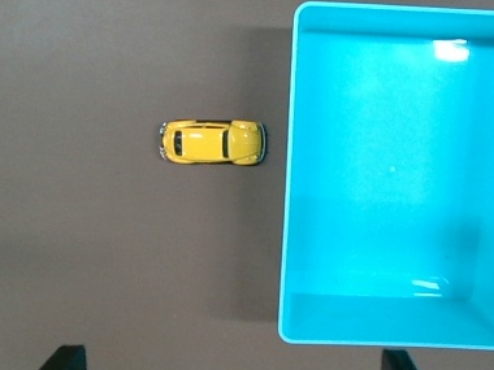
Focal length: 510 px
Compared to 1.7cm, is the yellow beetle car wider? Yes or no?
yes
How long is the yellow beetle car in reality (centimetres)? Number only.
10.9
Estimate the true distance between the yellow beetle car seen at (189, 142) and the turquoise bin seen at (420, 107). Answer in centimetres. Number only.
24.7
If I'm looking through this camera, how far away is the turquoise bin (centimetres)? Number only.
53.8
